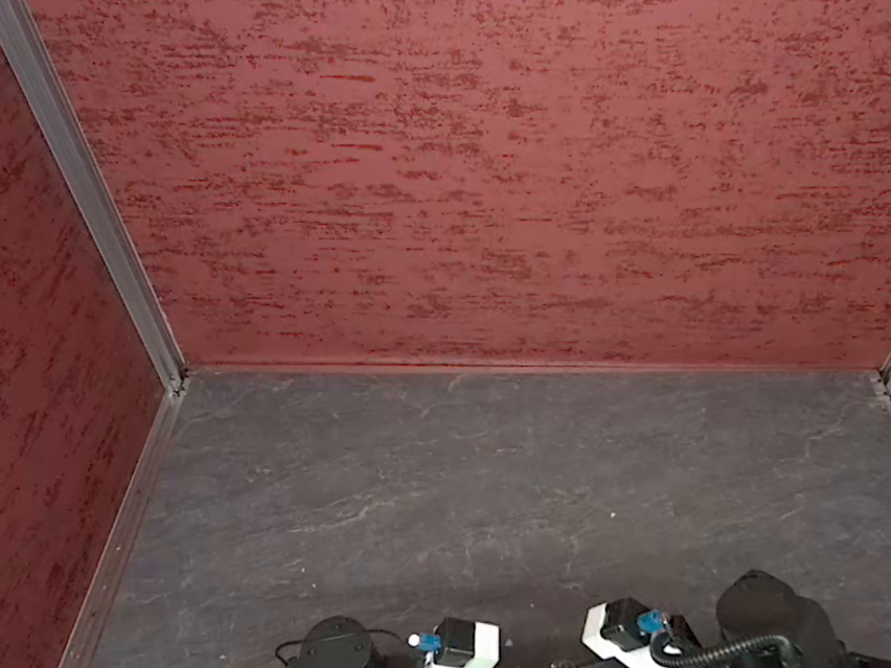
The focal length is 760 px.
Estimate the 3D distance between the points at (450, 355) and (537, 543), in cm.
38.5
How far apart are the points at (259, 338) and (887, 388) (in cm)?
104.1
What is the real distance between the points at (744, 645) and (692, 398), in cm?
79.7
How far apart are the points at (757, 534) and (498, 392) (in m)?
0.449
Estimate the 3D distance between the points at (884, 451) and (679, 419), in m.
0.312
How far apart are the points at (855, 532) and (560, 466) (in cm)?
42.1
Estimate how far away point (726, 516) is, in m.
1.068
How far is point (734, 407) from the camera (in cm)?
120.2
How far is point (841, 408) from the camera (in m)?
1.203
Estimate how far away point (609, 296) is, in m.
1.157
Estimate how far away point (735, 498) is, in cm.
108.8
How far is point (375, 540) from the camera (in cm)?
103.4
